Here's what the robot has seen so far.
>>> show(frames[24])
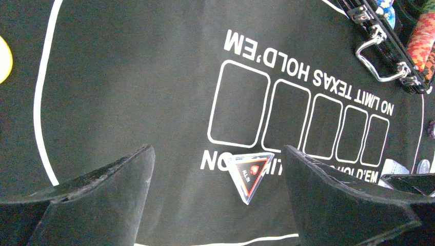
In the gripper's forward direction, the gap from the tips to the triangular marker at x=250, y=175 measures 40 mm.
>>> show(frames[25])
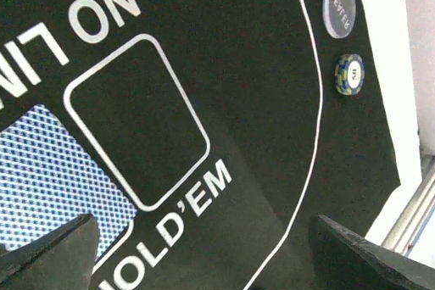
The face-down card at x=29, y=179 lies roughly 96 mm from the fingertips.
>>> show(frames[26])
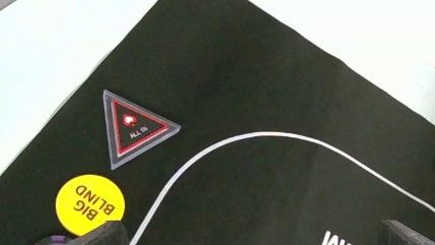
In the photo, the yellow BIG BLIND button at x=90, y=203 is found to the left of the gripper.
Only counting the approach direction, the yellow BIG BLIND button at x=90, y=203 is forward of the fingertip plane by 120 mm.
